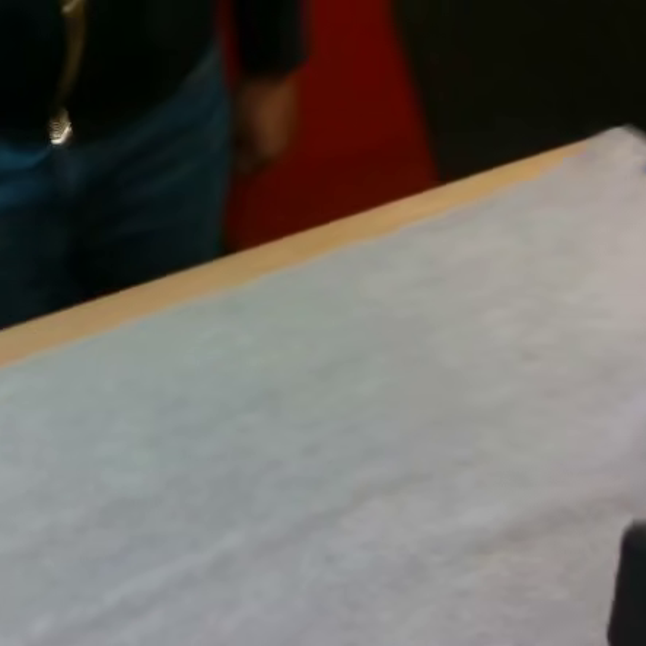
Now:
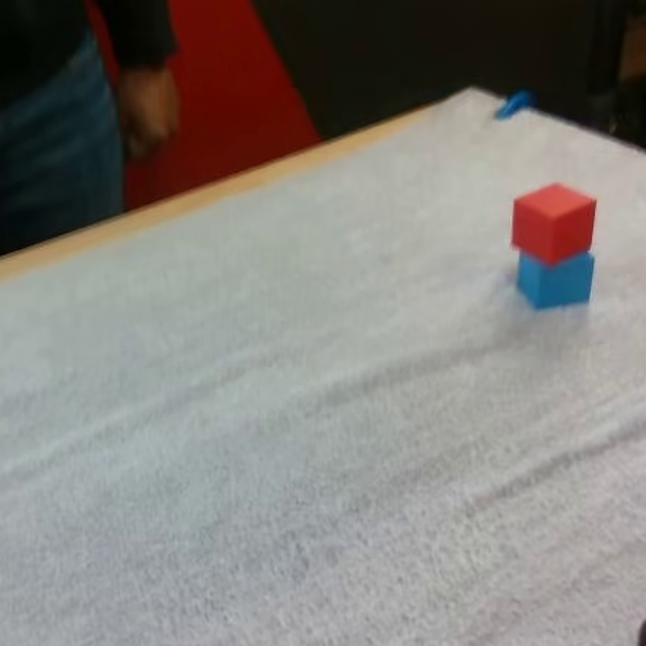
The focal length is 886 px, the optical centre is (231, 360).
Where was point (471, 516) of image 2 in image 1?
out of view
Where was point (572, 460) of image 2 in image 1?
out of view
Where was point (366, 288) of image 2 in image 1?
[511, 392]
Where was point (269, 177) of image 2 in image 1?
[391, 221]
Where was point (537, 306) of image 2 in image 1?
out of view
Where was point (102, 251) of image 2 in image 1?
[205, 302]
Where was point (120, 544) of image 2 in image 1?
out of view
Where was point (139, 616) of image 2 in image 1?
out of view
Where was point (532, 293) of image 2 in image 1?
out of view
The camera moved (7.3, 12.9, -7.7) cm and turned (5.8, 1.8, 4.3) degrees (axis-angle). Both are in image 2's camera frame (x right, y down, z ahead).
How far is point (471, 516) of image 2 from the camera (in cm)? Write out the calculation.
In image 1: out of view, so can't triangulate
Depth by eye ≈ 50.7 cm
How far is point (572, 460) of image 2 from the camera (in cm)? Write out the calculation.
In image 1: out of view, so can't triangulate
Depth by eye ≈ 52.9 cm
